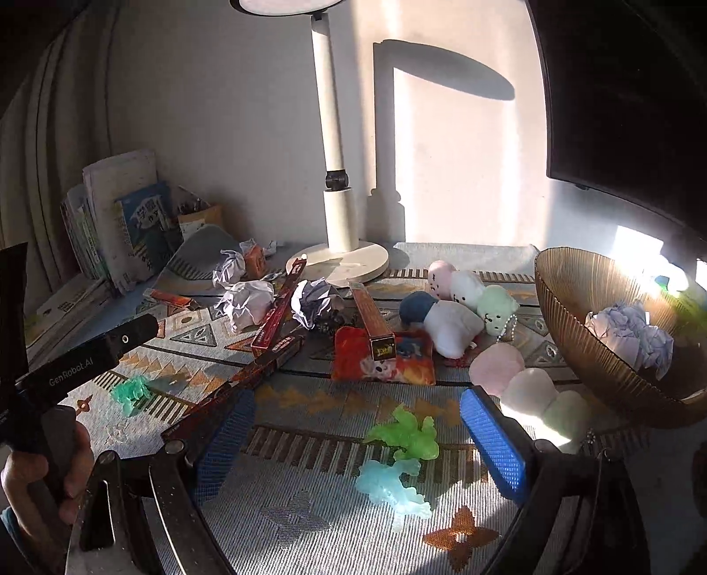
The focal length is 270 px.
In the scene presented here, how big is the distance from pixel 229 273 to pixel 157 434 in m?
0.254

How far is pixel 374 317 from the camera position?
22.4cm

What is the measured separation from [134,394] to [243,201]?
0.430m

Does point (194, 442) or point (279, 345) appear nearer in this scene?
point (194, 442)

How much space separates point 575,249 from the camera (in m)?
0.254

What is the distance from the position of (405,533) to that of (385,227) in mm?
456

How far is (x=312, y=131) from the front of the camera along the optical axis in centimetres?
39.4

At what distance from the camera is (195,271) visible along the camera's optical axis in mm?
468

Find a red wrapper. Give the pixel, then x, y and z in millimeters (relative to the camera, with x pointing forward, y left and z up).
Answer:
(380, 354), at (193, -17, -29)

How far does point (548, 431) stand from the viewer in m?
0.138

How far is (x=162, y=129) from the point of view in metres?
0.416

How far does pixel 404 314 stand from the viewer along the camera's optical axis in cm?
25.5

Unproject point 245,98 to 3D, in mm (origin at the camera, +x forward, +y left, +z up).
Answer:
(369, 213, 414)

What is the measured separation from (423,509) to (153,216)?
71.1 cm

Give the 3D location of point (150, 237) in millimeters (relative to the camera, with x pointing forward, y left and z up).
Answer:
(485, 481, 179)

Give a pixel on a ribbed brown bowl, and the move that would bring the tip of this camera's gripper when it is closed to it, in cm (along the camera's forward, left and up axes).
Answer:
(570, 283), offset (13.1, -26.5, 7.4)

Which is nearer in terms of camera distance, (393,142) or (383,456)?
(383,456)

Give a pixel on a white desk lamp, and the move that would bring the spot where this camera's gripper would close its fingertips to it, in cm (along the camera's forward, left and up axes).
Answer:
[340,257], offset (28.4, 2.5, 12.4)

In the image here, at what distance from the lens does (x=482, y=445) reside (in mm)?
85

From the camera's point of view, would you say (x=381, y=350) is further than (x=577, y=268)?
No
